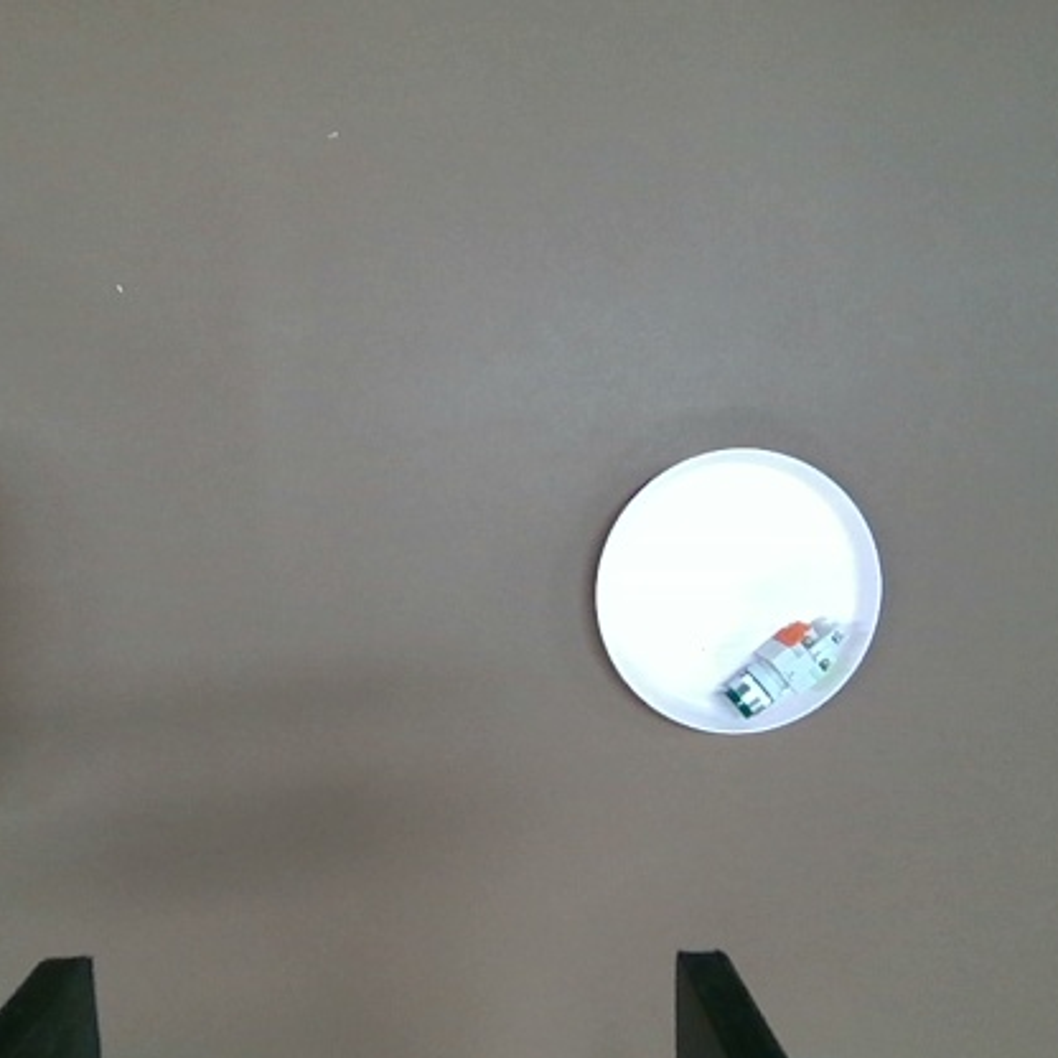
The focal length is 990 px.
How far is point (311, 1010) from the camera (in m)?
0.685
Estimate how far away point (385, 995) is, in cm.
68.4
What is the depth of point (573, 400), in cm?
63.8
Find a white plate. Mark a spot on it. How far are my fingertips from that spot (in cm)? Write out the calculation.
Where the fingertips would meet: at (386, 972), depth ≈ 16.4 cm
White plate: at (741, 545), depth ≈ 64.3 cm
Forward = object depth - fingertip depth = 64.3 - 16.4 = 47.9 cm
Right of the fingertips ≈ 20.0 cm
Down from the fingertips ≈ -10.5 cm
Straight-line distance = sqrt(forward^2 + right^2 + down^2) = sqrt(47.9^2 + 20.0^2 + (-10.5)^2) = 53.0 cm
